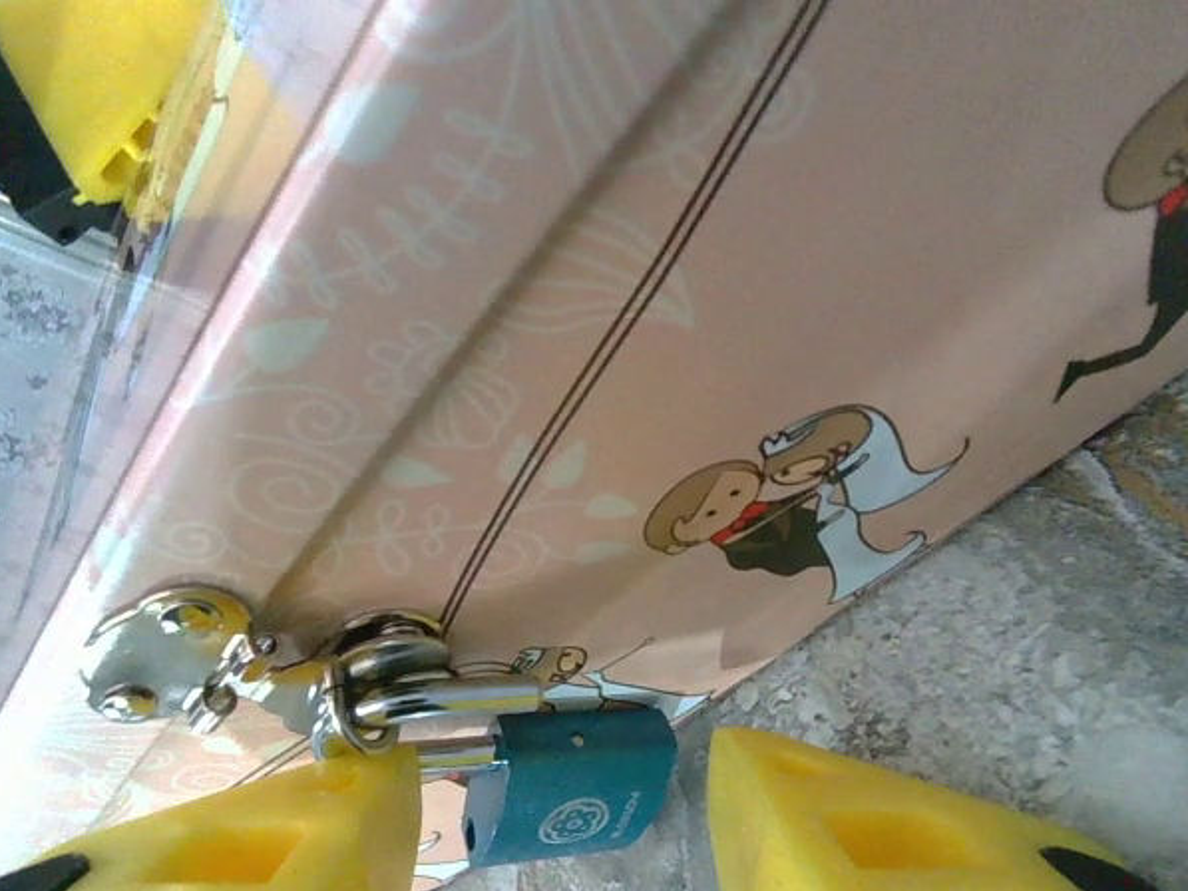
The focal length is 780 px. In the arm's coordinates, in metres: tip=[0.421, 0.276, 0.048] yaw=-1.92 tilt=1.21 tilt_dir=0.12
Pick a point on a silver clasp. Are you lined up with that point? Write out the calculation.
Silver clasp: at (213, 667)
Where the gripper would land, going straight down: (562, 772)
Gap right in the picture: about -0.002 m
Gap up in the picture: about 0.006 m
Picture right, in the arm's axes = (cos(yaw), sin(yaw)) = (cos(-1.92), sin(-1.92)) = (-0.342, -0.940)
Picture up, in the arm's axes = (-sin(yaw), cos(yaw)) = (0.940, -0.342)
Move = gap right * picture right + gap up * picture up = -0.002 * (-0.342, -0.940) + 0.006 * (0.940, -0.342) = (0.006, 0.000) m
Target = tip + move = (0.421, 0.276) + (0.006, 0.000) = (0.427, 0.276) m
Length of the move = sqrt(0.006^2 + 0.000^2) = 0.006 m
Lined up (within 0.02 m)? 0.006 < 0.02, so yes
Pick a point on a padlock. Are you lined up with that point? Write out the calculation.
Padlock: at (572, 782)
Where the gripper would land, going straight down: (562, 772)
Gap right in the picture: about -0.004 m
Gap up in the picture: about 0.000 m
Picture right, in the arm's axes = (cos(yaw), sin(yaw)) = (cos(-1.92), sin(-1.92)) = (-0.342, -0.940)
Picture up, in the arm's axes = (-sin(yaw), cos(yaw)) = (0.940, -0.342)
Move = gap right * picture right + gap up * picture up = -0.004 * (-0.342, -0.940) + 0.000 * (0.940, -0.342) = (0.001, 0.004) m
Target = tip + move = (0.421, 0.276) + (0.001, 0.004) = (0.422, 0.280) m
Length of the move = sqrt(0.001^2 + 0.004^2) = 0.004 m
Lined up (within 0.02 m)? 0.004 < 0.02, so yes
